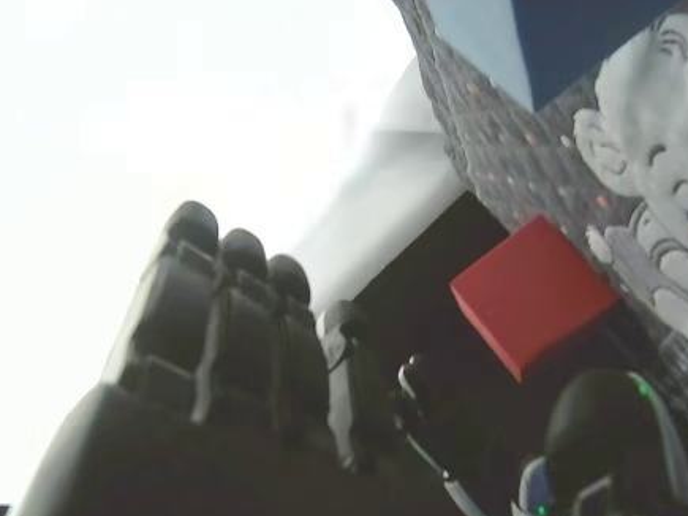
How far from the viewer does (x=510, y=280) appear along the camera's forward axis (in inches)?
12.39

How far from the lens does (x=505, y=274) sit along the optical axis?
0.316 meters

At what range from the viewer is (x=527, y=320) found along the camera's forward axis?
306 mm

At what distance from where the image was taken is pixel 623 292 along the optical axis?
0.294 m

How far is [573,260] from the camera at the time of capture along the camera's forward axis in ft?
1.019

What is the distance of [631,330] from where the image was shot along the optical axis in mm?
320

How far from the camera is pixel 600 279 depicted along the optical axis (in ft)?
1.002
